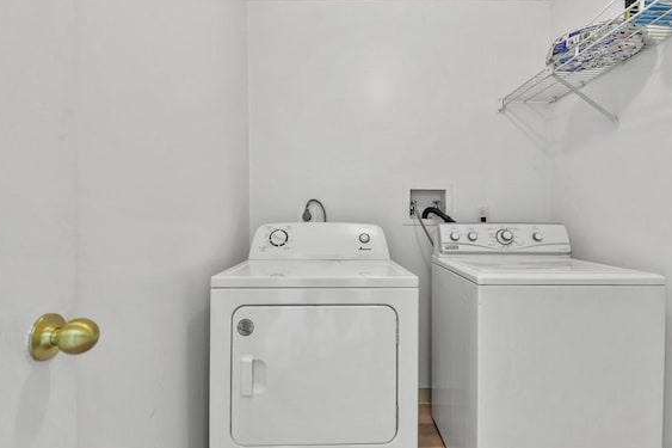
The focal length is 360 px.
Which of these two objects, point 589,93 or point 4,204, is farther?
point 589,93

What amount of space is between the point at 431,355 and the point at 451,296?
606 millimetres

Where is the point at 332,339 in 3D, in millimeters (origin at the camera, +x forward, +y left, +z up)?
(1118, 10, -358)

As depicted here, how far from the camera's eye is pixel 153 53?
0.99 m

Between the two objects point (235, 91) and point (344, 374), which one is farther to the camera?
point (235, 91)

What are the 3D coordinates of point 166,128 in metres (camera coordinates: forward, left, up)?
(1.06, 0.49, 0.28)

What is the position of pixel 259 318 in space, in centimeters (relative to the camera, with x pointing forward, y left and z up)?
(112, 24, -29)

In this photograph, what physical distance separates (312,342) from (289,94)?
1395mm

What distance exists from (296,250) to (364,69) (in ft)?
3.48

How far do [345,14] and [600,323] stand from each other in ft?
6.11

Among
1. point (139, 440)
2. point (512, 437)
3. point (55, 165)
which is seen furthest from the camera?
point (512, 437)

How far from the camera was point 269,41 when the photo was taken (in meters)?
1.99

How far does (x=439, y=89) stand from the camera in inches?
77.5

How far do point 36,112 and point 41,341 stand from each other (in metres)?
0.27

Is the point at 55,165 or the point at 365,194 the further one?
the point at 365,194

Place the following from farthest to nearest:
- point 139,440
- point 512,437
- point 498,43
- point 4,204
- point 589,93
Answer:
point 498,43 → point 589,93 → point 512,437 → point 139,440 → point 4,204

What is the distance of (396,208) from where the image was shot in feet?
6.49

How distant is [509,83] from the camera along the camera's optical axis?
1961 millimetres

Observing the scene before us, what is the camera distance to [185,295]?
3.87 feet

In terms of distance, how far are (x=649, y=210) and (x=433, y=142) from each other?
100 cm

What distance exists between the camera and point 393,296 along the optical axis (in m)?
1.13

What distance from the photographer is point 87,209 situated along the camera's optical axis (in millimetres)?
730

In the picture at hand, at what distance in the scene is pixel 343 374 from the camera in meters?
1.12
